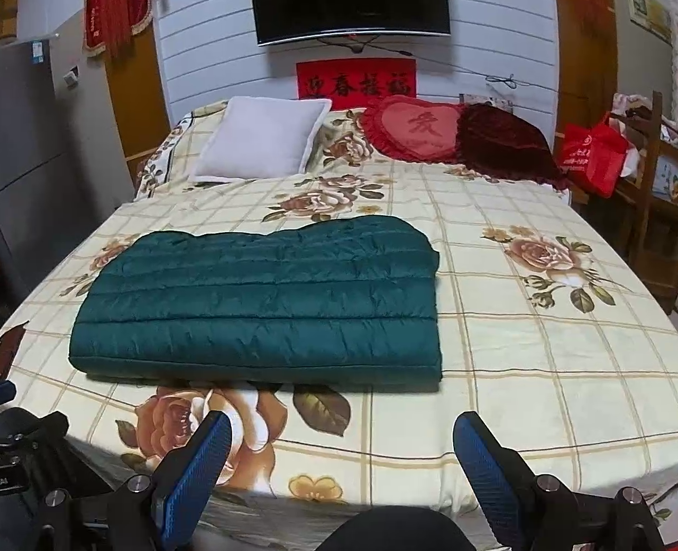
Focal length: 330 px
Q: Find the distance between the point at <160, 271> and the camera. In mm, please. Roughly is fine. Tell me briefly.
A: The depth is 379 millimetres.
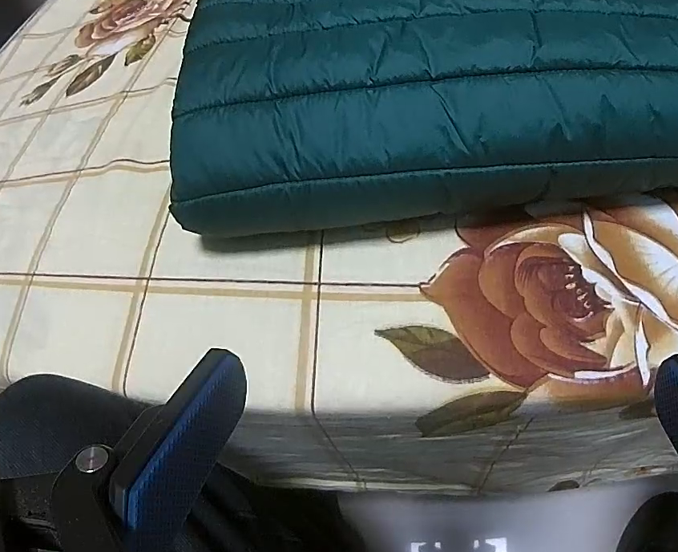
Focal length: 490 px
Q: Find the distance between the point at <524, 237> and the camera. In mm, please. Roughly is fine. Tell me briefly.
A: The depth is 249 millimetres.
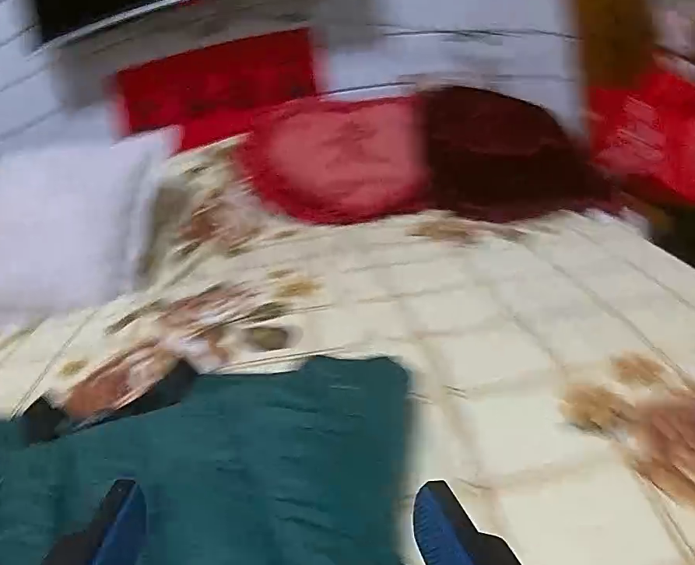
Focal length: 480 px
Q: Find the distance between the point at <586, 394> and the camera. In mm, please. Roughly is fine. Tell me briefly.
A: The depth is 338 millimetres.
